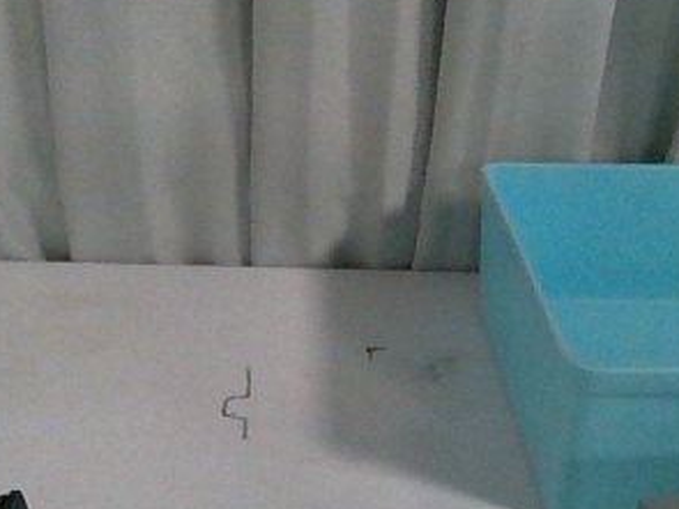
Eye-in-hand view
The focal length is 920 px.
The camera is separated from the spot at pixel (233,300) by 63cm.
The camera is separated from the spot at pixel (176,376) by 56cm.
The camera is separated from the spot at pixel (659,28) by 61cm.
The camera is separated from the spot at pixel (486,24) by 57cm.
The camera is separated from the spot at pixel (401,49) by 59cm.
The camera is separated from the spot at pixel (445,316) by 63cm.
